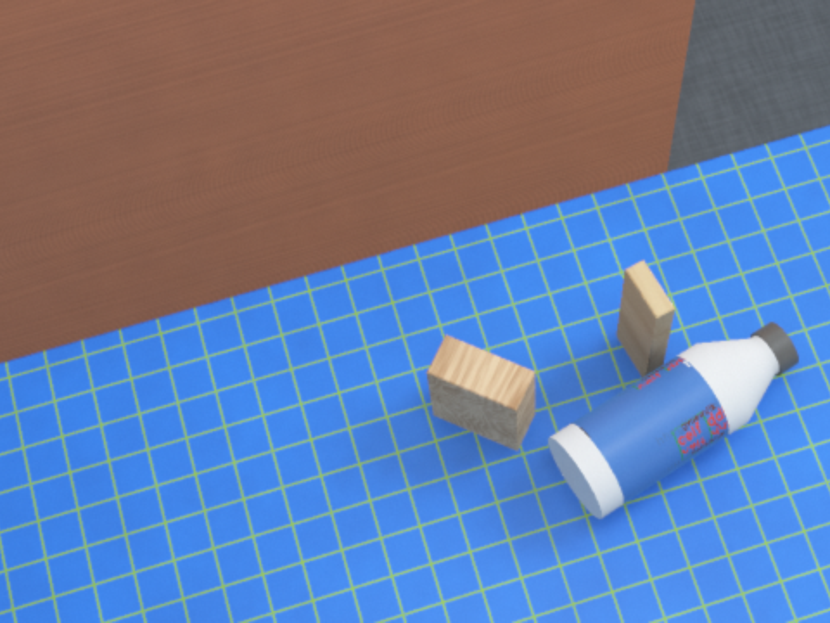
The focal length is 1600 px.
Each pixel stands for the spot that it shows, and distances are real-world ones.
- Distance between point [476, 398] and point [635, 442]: 0.09m
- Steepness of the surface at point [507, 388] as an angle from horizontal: 0°
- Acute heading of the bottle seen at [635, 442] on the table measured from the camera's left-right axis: 32°
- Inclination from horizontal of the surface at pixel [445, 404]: 90°
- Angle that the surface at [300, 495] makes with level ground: 0°
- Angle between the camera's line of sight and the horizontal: 66°
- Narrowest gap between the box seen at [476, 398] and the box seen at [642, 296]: 0.07m
